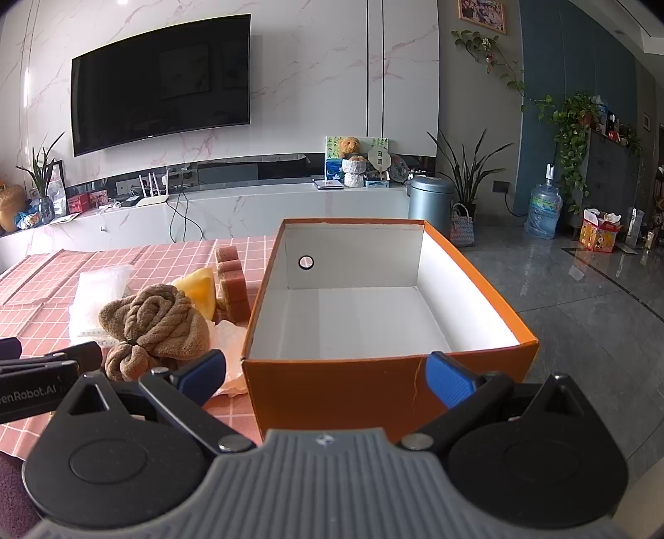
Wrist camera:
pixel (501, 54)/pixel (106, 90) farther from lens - pixel (501, 54)
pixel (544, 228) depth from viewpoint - 1.98 metres
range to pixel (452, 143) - 1.86 metres
